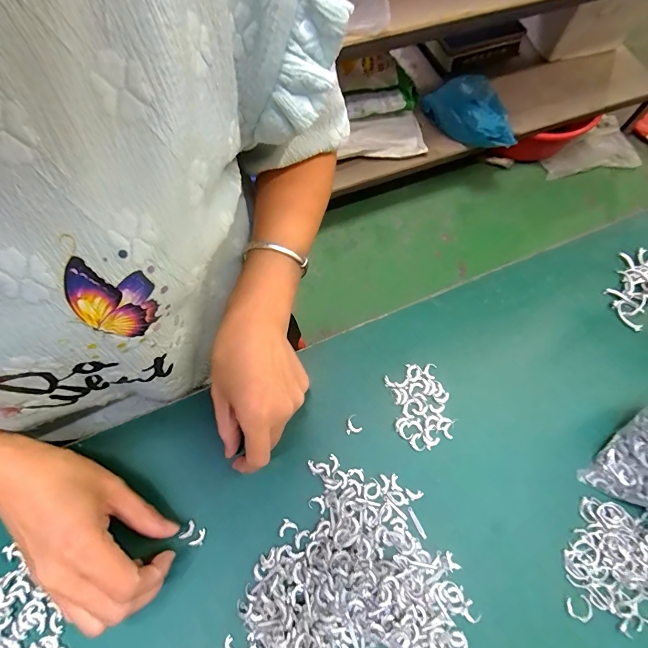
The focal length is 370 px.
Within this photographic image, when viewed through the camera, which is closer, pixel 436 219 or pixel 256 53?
pixel 256 53

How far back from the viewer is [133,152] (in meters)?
0.161

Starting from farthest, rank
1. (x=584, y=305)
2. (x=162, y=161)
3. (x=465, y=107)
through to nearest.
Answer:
(x=465, y=107) → (x=584, y=305) → (x=162, y=161)

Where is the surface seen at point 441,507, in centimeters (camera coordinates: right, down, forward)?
(9.5, 14.8, 29.7)

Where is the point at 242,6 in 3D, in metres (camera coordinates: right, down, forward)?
(-0.041, -0.161, 0.187)

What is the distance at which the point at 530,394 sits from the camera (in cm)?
33.4

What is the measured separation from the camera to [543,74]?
4.178ft

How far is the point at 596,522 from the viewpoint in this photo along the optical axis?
29.5 centimetres

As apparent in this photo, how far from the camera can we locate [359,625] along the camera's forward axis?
0.265 m

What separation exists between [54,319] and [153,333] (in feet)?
0.168

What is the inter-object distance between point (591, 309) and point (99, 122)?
1.379 feet

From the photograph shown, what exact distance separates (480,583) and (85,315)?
325 millimetres

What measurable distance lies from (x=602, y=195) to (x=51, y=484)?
61.10 inches

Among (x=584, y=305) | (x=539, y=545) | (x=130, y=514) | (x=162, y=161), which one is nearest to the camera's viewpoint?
(x=162, y=161)

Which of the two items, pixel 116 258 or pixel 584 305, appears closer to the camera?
pixel 116 258

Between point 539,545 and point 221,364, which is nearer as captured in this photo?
point 221,364

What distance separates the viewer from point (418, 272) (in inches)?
45.03

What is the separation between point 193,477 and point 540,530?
28.3cm

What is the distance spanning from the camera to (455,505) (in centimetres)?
29.9

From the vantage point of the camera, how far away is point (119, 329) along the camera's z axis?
0.195m

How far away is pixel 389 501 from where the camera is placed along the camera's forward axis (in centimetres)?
29.7

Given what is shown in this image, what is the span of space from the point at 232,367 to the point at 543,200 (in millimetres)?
1360

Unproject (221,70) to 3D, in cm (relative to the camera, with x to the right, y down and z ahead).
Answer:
(-5.2, -12.8, 18.8)
